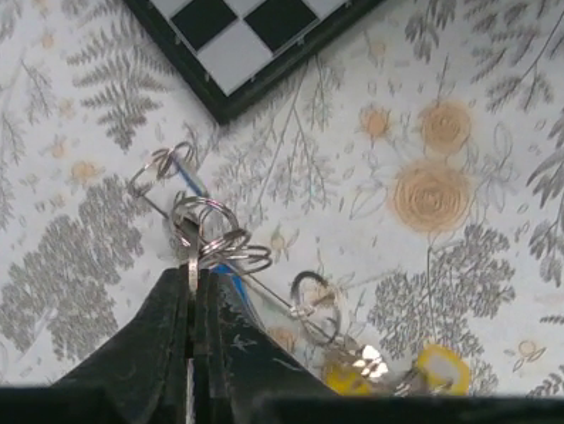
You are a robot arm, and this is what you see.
- How far into the scene is the point at (304,174), counting from the camera?
- 0.367 m
- Estimate depth: the point at (361,266).
- 0.347 m
- Is the point at (272,34) in excess of 0.2 m from the lens?
- yes
